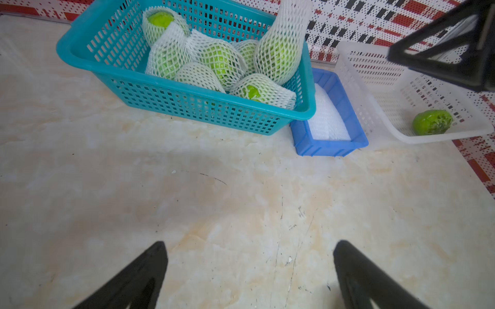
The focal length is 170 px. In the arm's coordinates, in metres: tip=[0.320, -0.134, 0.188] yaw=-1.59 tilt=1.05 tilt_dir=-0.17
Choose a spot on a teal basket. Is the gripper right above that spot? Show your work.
Teal basket: at (187, 107)
Spot straight below the gripper: (218, 261)
Error right in the picture ≈ -0.076 m
Error up in the picture ≈ 0.203 m
Picture right, in the arm's axes = (cos(yaw), sin(yaw)) = (cos(-1.59), sin(-1.59)) = (-0.019, -1.000)
Picture up, in the arm's axes = (-sin(yaw), cos(yaw)) = (1.000, -0.019)
Move = error right × picture right + error up × picture up = -0.076 × (-0.019, -1.000) + 0.203 × (1.000, -0.019) = (0.204, 0.072) m
Goal = tip + move = (0.320, -0.134) + (0.204, 0.072) = (0.524, -0.062) m
Distance to move = √(0.204² + 0.072²) = 0.216 m
Lined up (within 0.02 m)? 0.216 ≥ 0.02, so no
